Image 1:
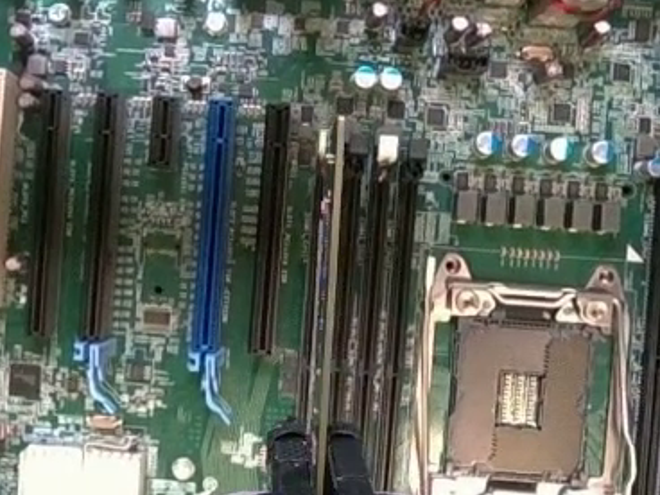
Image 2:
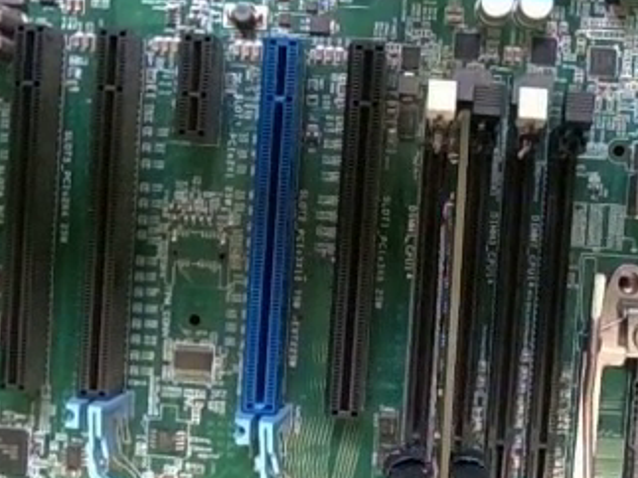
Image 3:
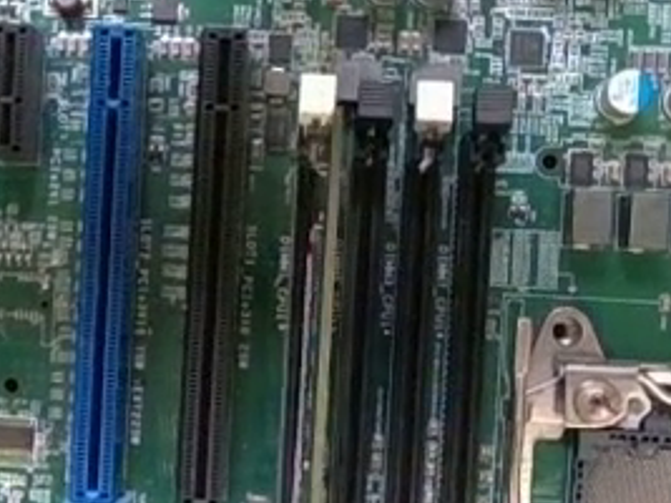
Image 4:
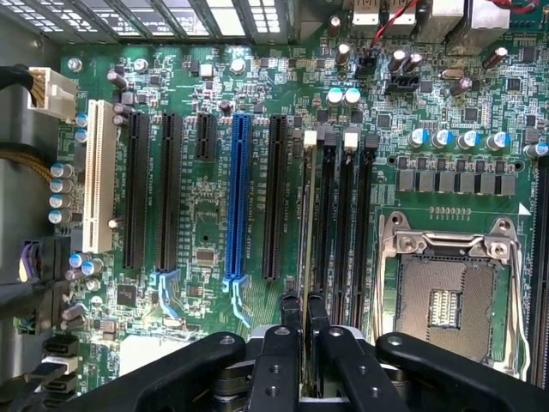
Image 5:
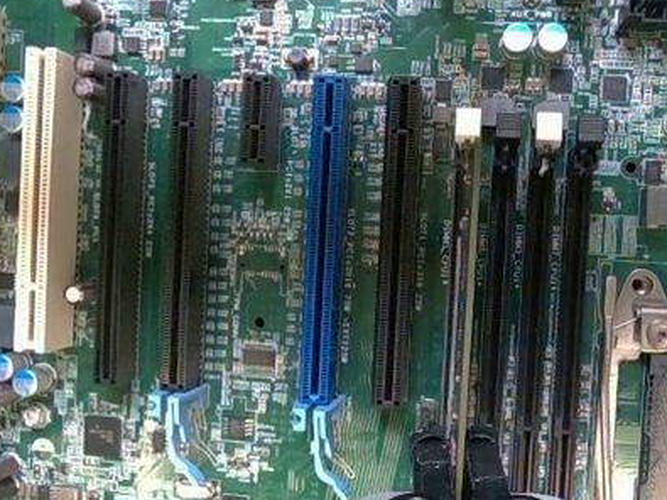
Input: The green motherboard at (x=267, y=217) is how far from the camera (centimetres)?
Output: 19.7
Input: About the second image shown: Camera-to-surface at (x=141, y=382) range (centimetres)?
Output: 20.0
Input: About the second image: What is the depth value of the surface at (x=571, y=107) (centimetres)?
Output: 17.1
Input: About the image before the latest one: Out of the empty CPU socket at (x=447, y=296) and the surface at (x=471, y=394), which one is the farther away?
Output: empty CPU socket at (x=447, y=296)
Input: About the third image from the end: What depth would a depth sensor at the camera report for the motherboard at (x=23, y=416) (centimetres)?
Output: 19.0
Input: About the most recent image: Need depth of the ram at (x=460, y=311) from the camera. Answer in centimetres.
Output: 18.3
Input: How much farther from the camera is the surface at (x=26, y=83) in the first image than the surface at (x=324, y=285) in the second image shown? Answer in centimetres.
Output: 4.6
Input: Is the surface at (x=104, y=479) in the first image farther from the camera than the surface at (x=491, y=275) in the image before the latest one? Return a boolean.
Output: True
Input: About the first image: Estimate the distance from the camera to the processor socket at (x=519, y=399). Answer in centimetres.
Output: 26.6
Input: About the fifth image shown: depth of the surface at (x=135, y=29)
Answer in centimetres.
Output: 20.4
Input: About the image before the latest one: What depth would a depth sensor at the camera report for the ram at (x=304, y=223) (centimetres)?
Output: 18.8
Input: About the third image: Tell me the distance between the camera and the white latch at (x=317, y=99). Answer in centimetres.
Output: 17.6
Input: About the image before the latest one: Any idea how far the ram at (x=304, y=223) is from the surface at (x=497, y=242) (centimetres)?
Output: 10.1
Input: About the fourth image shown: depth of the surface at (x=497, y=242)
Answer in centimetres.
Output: 17.5
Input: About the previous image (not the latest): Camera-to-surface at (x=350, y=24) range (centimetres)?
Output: 18.0
